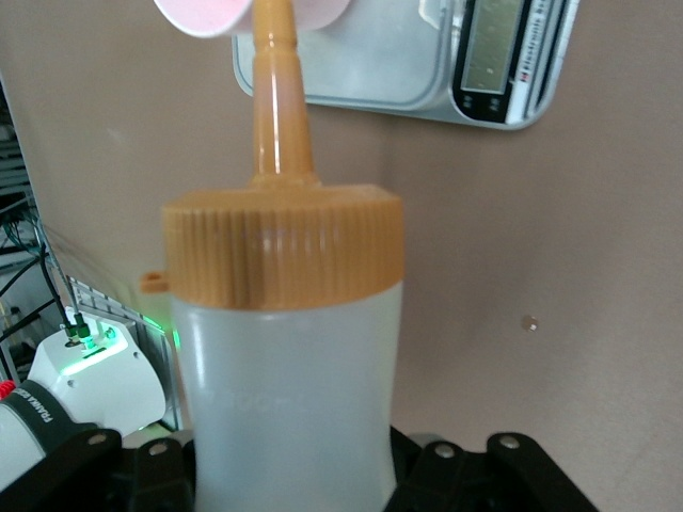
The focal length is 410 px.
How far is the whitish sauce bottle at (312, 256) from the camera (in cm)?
8.8
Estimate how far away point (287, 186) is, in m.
0.087
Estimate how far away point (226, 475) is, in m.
0.094
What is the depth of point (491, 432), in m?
0.314
